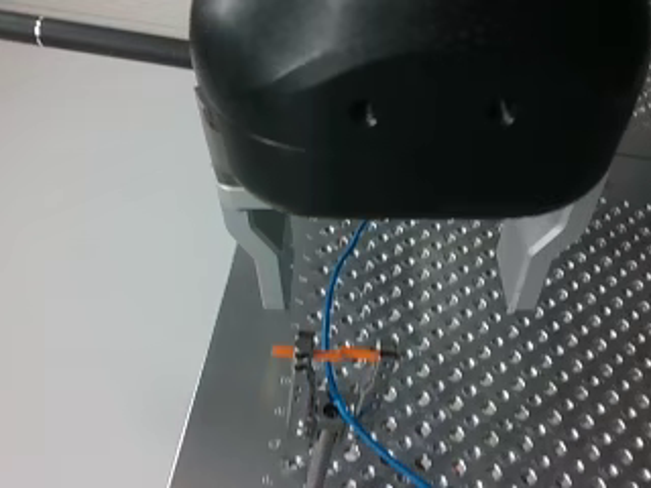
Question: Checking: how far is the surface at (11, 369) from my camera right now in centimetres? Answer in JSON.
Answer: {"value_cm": 36.7}

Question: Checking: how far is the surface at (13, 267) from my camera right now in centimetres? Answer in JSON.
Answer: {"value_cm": 42.4}

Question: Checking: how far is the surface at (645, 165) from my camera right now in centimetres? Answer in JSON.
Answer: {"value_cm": 54.7}

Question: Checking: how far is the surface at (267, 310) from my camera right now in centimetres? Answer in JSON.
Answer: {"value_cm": 39.9}

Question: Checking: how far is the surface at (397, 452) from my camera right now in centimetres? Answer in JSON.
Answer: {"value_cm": 34.1}

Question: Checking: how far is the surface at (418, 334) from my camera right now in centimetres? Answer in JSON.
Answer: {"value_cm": 39.7}

